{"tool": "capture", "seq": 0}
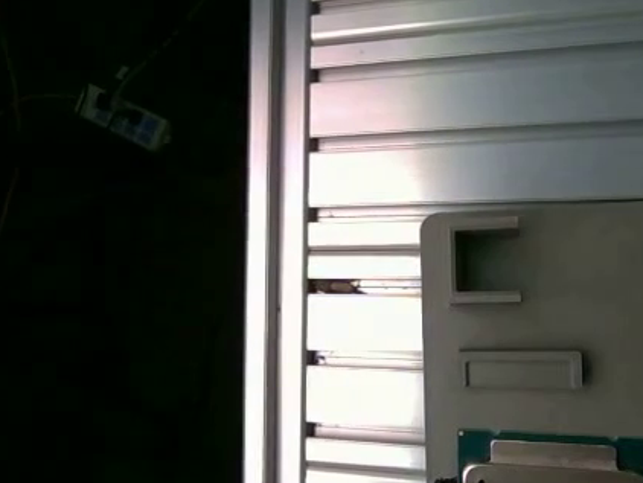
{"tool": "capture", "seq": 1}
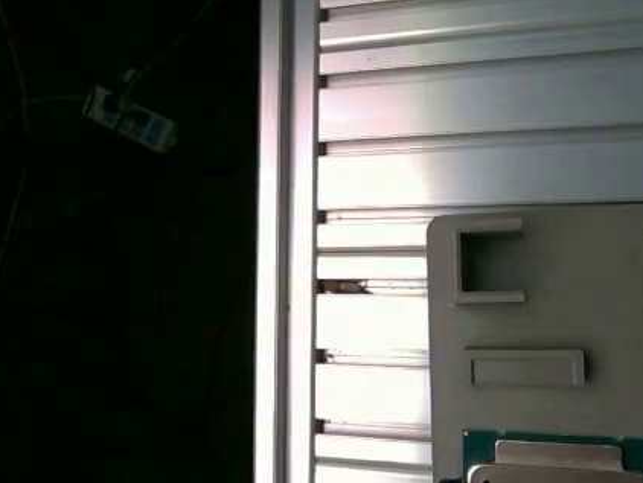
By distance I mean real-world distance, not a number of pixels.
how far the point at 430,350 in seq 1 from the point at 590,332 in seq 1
I get 77 mm.
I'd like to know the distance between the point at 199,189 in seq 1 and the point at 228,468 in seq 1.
Just about 529 mm.
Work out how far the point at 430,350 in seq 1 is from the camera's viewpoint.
It's 308 mm away.
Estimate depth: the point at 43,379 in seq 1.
It's about 1232 mm away.
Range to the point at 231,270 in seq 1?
Its depth is about 1142 mm.
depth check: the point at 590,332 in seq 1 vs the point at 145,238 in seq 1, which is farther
I'd go with the point at 145,238 in seq 1.
